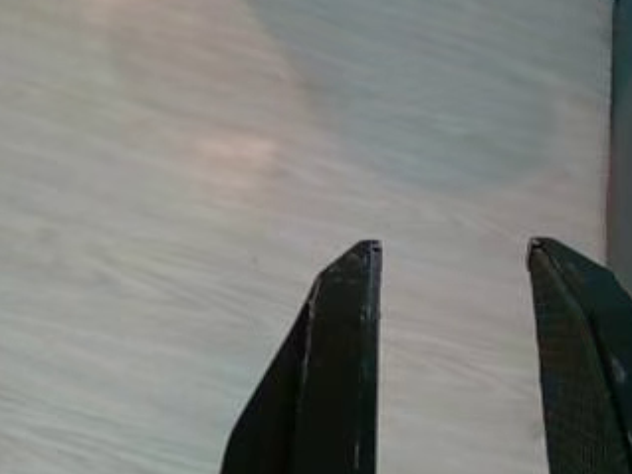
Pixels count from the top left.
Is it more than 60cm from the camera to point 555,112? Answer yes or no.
yes
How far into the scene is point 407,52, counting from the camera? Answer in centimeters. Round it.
The depth of point 407,52 is 104cm.
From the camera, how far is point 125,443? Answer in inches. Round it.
Measured from the camera, point 125,443 is 29in away.
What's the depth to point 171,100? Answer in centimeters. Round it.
From the lens, point 171,100 is about 95cm away.
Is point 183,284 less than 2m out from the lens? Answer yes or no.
yes
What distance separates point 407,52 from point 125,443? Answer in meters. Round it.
A string stretched from point 407,52 to point 125,443 would measure 0.59m.
